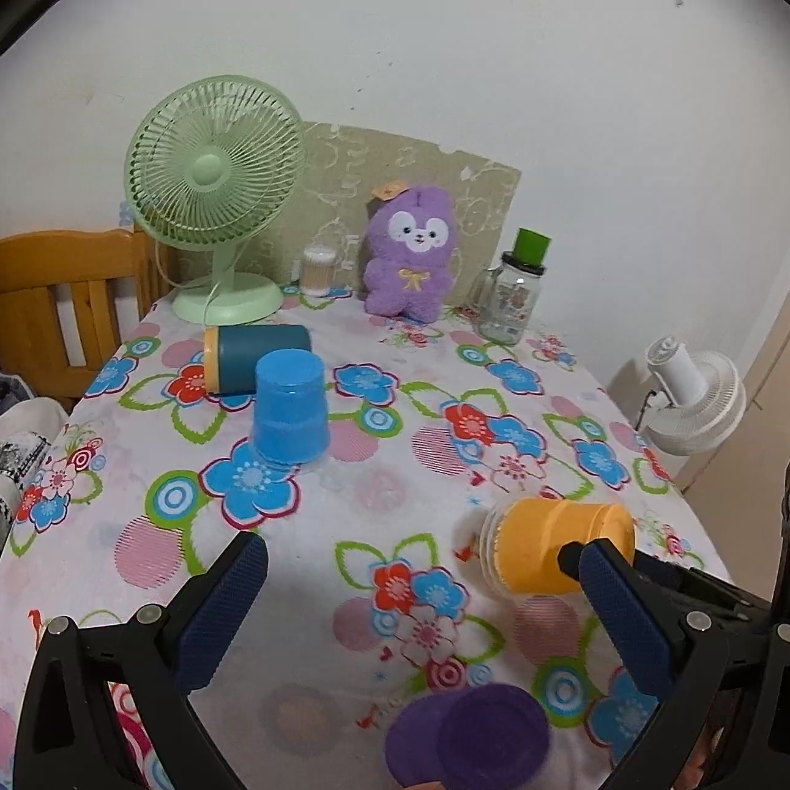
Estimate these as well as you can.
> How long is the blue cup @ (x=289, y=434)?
9.2 cm
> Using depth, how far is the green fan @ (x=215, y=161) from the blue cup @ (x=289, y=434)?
30.4 cm
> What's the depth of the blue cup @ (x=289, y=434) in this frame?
27.4 cm
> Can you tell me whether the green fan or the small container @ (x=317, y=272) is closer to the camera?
The green fan
